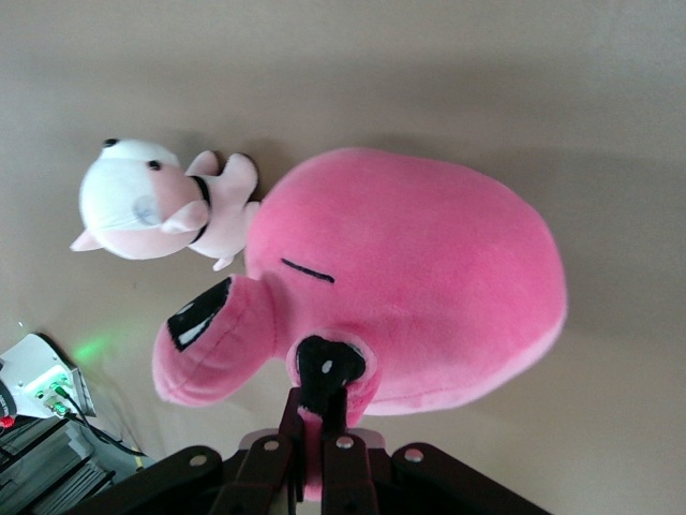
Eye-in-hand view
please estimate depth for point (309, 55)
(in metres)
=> 0.388 m
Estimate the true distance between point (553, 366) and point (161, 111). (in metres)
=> 0.526 m
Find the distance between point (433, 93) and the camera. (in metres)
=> 0.352 m
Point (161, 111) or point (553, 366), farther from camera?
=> point (161, 111)
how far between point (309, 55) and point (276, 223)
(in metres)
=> 0.257 m
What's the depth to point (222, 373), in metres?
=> 0.169 m
